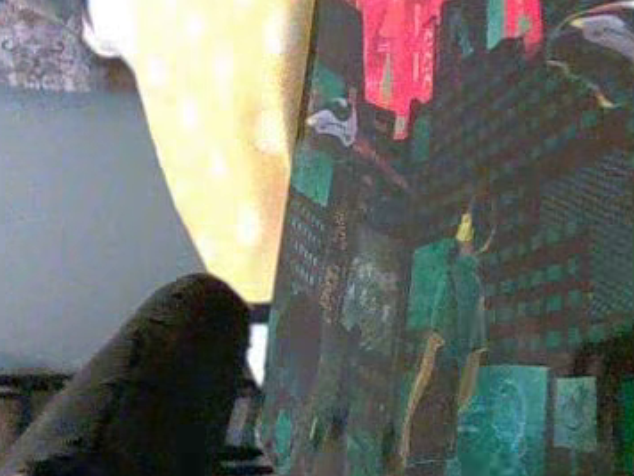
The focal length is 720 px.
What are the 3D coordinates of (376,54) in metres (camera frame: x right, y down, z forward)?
(0.012, -0.035, 0.137)

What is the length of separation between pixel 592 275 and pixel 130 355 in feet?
0.165

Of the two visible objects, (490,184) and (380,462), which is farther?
(380,462)

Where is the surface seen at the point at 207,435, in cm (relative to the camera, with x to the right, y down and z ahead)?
(-1.2, 2.1, 8.0)

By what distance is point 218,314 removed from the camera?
9.4cm

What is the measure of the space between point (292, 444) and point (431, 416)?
75mm

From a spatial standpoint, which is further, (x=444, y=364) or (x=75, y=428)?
(x=444, y=364)

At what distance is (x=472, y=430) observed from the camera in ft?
0.307

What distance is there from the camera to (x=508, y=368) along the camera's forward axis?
0.085 metres

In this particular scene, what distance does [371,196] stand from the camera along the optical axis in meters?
0.141

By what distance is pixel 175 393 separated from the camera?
78 millimetres

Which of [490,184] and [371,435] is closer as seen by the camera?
[490,184]

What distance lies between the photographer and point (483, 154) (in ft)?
0.315

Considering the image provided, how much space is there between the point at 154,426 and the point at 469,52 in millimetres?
64

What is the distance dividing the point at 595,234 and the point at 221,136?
17.2 centimetres

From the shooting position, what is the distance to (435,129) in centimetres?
11.1

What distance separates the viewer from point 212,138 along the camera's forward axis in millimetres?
235

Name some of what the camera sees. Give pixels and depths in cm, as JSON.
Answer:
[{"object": "book", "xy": [549, 273], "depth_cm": 7.9}]
